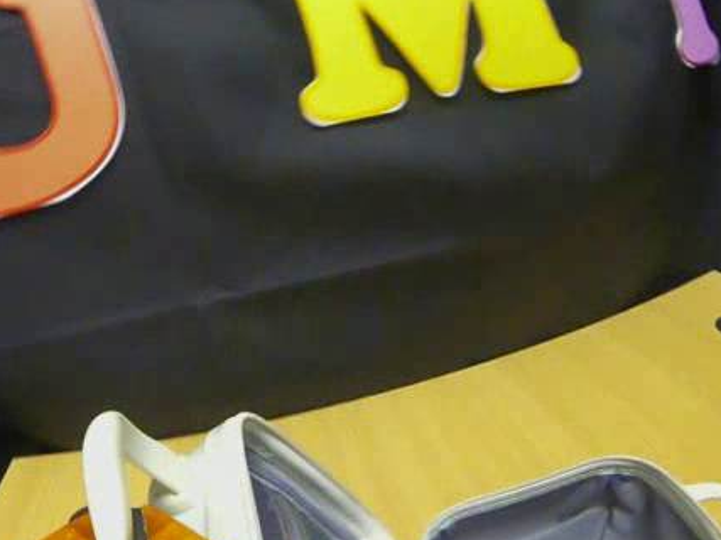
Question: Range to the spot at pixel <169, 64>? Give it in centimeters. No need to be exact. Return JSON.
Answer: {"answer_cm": 46}

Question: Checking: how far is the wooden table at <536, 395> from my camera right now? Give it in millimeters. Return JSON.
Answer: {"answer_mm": 561}

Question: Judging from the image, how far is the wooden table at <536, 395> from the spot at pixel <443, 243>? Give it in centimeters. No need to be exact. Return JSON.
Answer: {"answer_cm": 21}

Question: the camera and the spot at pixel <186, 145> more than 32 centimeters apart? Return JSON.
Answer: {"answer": true}

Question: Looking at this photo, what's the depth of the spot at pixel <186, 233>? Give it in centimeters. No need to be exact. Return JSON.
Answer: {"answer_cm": 52}

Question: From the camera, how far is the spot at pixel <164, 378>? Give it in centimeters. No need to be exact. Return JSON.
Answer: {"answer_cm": 56}

